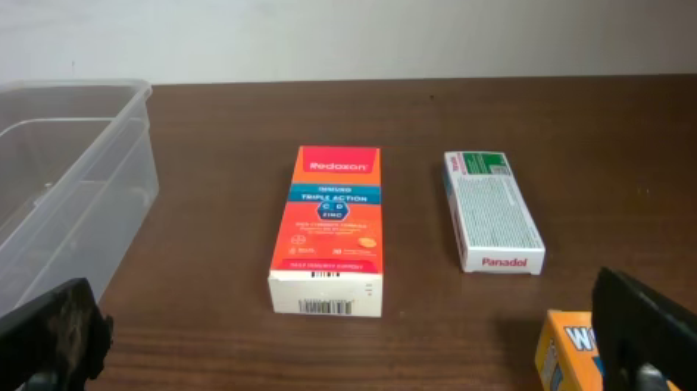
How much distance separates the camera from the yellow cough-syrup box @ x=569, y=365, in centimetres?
22.3
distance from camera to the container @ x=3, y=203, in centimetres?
39.7
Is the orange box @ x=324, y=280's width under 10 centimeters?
Yes.
